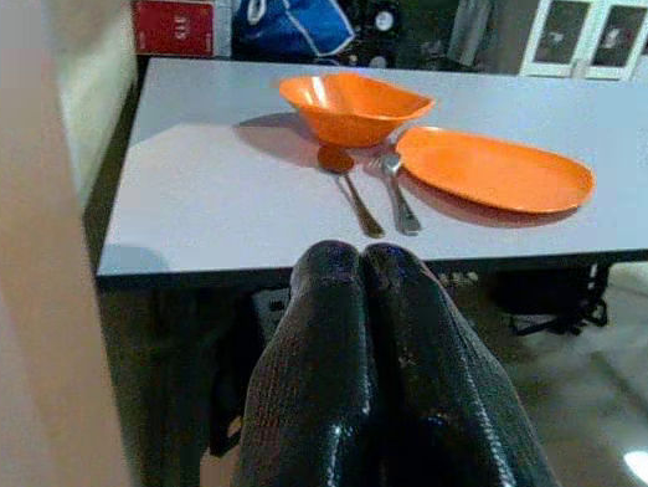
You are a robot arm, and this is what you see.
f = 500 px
Question: Judging from the image, how far is the surface at (36,378) from the surface at (72,81), in centimeters? Number only.
Answer: 37.5

Question: How far off is the surface at (363,281) from whoever took this picture, in centimeters? Number only.
Answer: 8.4

Question: which is deeper the surface at (317,60) or the surface at (72,81)
Answer: surface at (317,60)

Question: Measured from the camera, is the surface at (544,185) farther than the surface at (217,223)?
Answer: yep

Question: Work out how far the surface at (317,60) is from the surface at (544,185). Measure in centimeters. Number only.
Answer: 68.6

Question: Depth check: is the surface at (36,378) in front of the surface at (402,227) from the camera's point of view?
Answer: nope

Question: Measure the straight-line distance from the surface at (217,223) to the surface at (402,227). Measure in centimeters. Number only.
Answer: 16.7

